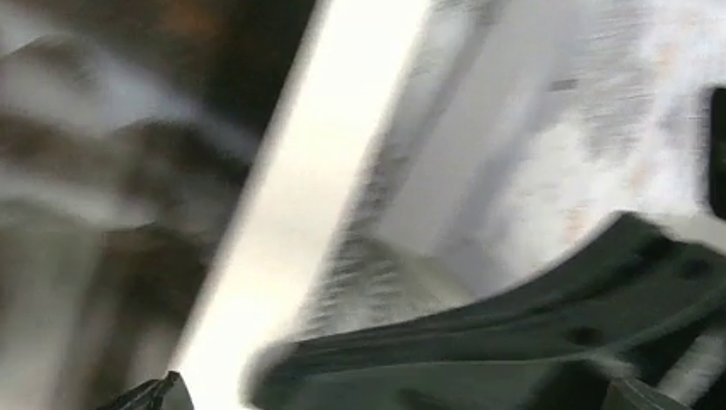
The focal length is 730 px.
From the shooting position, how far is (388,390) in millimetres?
172

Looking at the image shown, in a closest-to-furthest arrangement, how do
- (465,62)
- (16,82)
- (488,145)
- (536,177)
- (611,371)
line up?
(16,82) → (611,371) → (488,145) → (465,62) → (536,177)

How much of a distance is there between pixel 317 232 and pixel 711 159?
0.409ft

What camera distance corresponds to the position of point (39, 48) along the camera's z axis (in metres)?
0.151

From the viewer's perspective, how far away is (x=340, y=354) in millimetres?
174

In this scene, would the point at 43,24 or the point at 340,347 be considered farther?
the point at 340,347

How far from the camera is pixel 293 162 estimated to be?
0.170 m

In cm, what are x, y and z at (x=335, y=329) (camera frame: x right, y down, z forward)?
(-0.9, 4.1, 23.6)

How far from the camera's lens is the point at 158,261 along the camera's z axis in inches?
7.10

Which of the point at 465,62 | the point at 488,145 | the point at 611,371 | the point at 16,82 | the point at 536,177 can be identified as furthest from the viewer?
the point at 536,177

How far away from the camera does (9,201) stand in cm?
15.2

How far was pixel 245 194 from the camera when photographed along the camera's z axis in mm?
194

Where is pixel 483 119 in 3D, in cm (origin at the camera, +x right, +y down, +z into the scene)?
(3.8, -2.6, 23.3)

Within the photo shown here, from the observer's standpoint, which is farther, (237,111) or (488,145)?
(488,145)

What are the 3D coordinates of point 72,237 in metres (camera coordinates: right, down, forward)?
(-0.063, 0.007, 0.164)

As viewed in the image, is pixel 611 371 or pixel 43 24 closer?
pixel 43 24

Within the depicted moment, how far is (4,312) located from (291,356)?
0.205 feet

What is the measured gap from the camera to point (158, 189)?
17.5cm

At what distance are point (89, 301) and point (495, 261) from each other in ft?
0.560

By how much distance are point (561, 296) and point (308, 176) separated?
0.074 meters

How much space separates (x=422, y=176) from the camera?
23.4 centimetres

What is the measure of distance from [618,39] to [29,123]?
25.0 cm

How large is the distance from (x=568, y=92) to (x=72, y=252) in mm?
210
